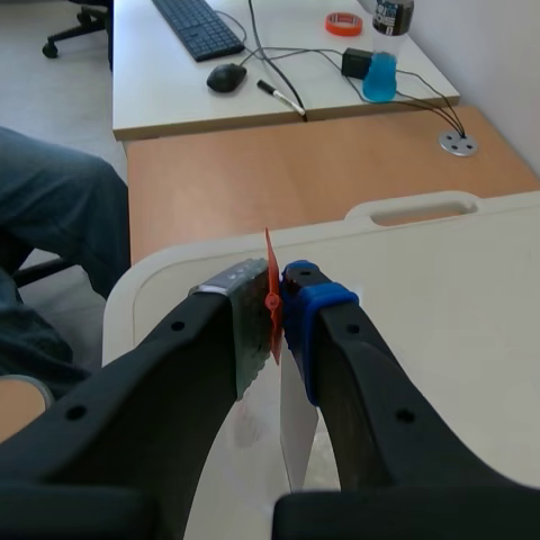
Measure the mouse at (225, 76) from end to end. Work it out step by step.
Physical size ≈ 5.6 cm
Opposite edges: (214, 69), (238, 85)
Size in the image = √((238 - 214)² + (85 - 69)²) = 29 px
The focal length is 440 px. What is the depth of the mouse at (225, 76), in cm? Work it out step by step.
Depth = focal length · physical size / size in the image = 440 · 5.6 / 29 = 85.0 cm
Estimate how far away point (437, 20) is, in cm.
99.2
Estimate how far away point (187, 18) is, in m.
1.025
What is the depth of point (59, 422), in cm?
6.1
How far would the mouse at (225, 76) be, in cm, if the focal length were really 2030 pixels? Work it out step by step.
Depth = focal length · physical size / size in the image = 2030 · 5.6 / 29 = 392.0 cm
